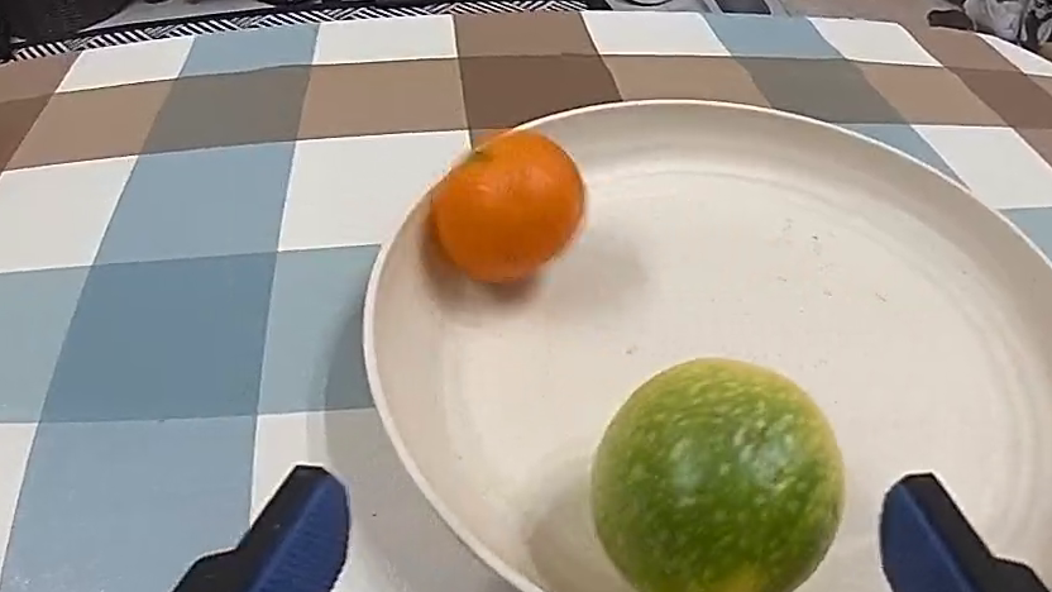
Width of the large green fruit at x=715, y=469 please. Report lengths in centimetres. 4.4
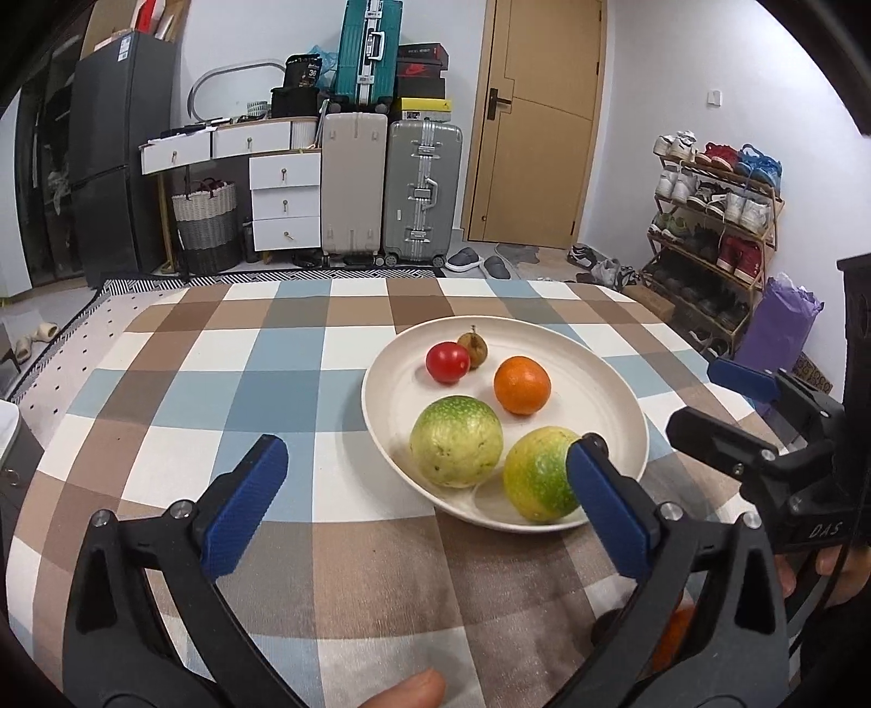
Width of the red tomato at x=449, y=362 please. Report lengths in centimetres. 3.0
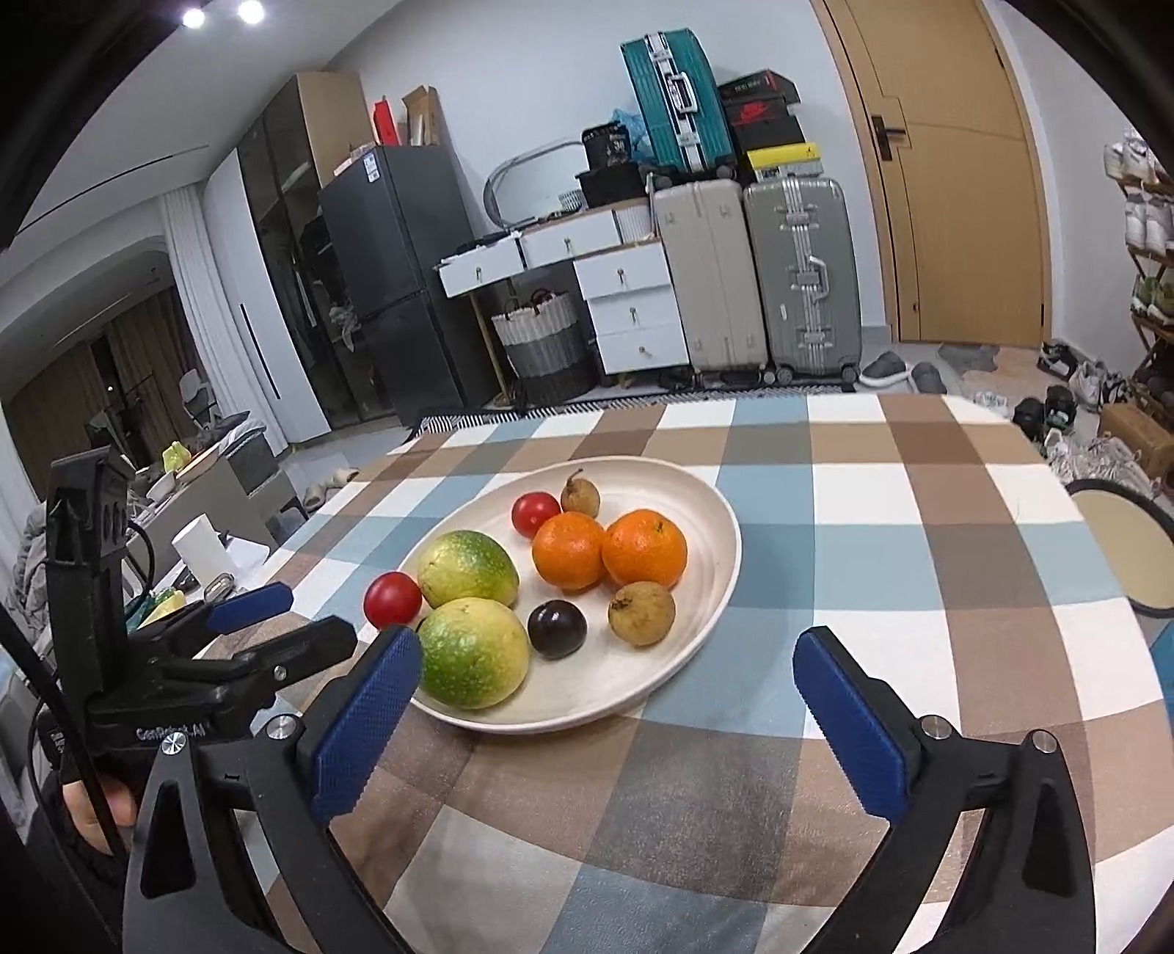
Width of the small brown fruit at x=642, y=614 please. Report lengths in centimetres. 2.8
